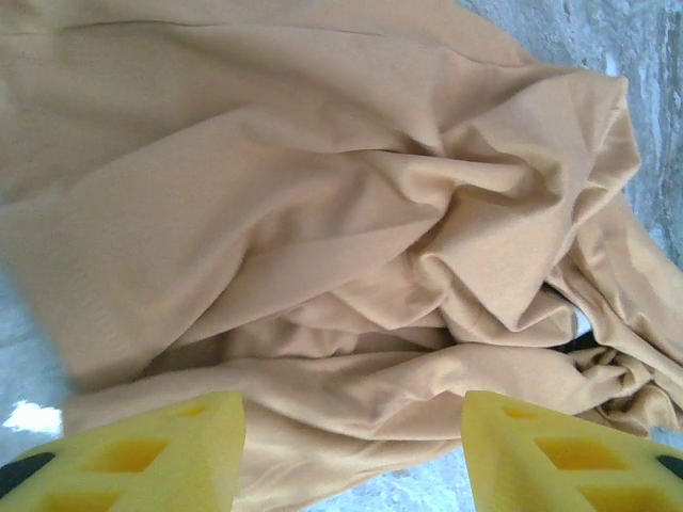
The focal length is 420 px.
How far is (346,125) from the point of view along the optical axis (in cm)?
17.4

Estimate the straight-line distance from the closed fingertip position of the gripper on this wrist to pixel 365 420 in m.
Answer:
0.08

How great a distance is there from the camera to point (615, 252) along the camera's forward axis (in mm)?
261

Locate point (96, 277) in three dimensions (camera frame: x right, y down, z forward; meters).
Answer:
(-0.084, 0.007, 0.139)

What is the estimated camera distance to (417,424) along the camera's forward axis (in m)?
0.20

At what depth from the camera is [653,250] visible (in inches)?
11.08

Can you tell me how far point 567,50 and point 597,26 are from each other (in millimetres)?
34

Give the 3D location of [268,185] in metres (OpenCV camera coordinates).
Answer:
(-0.031, -0.028, 0.164)

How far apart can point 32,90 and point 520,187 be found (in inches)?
6.86

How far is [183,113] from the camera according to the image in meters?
0.14

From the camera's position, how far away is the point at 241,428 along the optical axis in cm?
9.3

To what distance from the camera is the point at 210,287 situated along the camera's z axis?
159 mm

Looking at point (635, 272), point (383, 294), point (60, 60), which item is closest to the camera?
point (60, 60)

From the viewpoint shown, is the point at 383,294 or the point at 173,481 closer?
the point at 173,481

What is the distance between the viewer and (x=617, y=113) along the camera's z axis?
210 mm

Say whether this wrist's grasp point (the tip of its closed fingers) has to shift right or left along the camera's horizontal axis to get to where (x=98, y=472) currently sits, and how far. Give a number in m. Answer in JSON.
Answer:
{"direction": "left", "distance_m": 0.038}

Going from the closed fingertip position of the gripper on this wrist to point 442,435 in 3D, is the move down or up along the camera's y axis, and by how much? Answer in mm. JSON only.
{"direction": "down", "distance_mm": 53}

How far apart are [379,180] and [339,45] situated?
56mm

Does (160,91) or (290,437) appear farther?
(290,437)

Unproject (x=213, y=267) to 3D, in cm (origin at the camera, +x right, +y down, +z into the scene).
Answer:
(-5.0, 0.4, 15.9)

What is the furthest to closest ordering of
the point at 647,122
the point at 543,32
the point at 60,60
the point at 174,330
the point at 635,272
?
the point at 647,122
the point at 635,272
the point at 543,32
the point at 174,330
the point at 60,60

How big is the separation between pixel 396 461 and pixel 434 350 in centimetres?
5.6

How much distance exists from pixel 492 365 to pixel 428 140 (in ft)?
0.38

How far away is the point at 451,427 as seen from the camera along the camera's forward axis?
20.8cm

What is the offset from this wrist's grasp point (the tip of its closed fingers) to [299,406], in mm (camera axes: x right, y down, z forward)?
(-19, 21, 63)

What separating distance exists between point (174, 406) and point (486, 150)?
15.0 cm

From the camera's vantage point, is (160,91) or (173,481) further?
(160,91)
